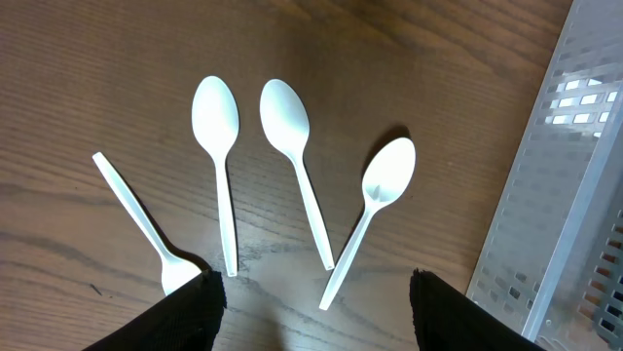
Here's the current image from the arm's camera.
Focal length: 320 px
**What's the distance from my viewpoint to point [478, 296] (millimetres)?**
279 millimetres.

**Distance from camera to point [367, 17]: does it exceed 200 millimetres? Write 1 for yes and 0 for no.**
1

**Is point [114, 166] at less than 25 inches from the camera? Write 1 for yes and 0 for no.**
1

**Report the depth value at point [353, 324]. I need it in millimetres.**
293 millimetres.

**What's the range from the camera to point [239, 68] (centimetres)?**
25.4 centimetres.

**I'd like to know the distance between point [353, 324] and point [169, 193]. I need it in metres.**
0.202 metres.

